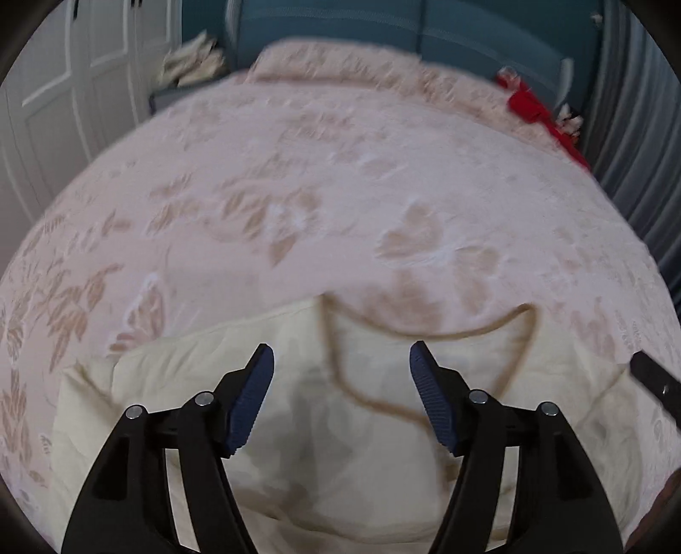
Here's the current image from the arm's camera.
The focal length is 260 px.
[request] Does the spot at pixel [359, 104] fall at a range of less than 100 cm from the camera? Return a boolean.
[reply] True
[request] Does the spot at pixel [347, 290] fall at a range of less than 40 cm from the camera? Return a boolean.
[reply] True
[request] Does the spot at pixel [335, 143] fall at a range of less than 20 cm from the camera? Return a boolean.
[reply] False
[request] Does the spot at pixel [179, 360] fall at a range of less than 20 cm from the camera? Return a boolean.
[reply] True
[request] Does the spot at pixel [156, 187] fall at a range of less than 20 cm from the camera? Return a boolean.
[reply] False
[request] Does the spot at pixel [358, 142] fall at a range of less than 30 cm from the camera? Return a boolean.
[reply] False
